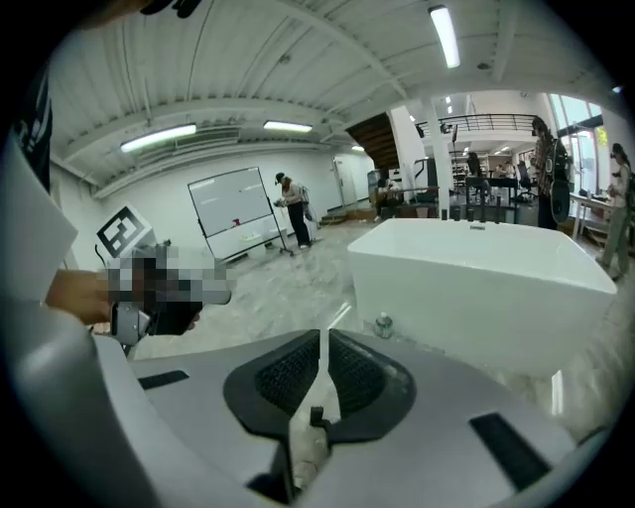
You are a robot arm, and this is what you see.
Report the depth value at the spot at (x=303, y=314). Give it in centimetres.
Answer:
133.0 centimetres
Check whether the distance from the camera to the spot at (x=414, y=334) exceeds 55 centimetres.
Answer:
yep
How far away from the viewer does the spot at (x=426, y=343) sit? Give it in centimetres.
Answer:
73.3 centimetres
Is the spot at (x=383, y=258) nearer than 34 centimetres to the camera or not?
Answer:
nope
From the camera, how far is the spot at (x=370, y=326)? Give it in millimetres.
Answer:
1007 millimetres
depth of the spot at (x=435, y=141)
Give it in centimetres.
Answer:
226.4 centimetres
